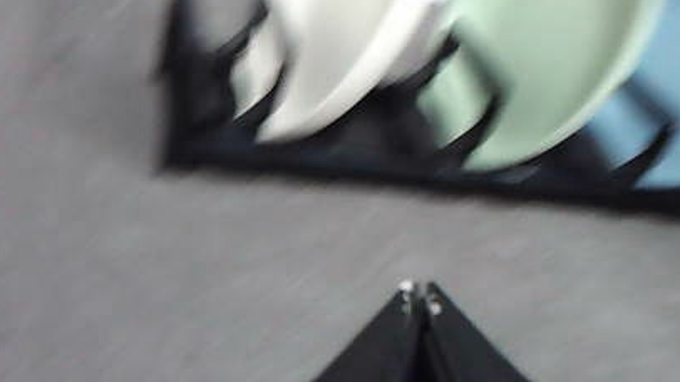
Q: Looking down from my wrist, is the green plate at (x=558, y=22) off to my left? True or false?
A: false
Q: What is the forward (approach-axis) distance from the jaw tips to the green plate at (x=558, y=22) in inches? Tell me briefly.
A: Something like 16.2 inches.
